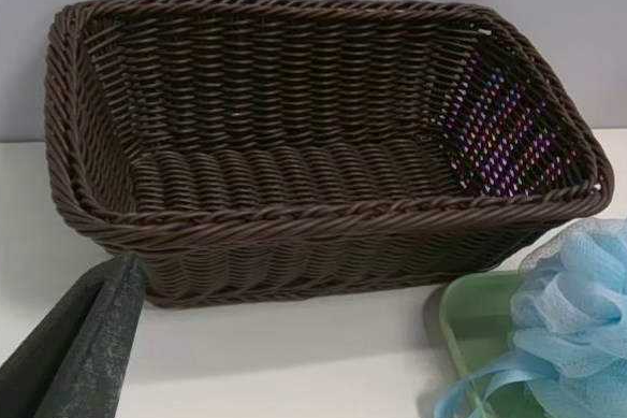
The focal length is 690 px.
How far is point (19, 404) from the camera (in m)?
0.087
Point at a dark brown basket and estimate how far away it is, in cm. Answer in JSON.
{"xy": [314, 147], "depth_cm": 49.7}
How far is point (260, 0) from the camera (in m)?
0.434
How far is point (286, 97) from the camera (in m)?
0.474
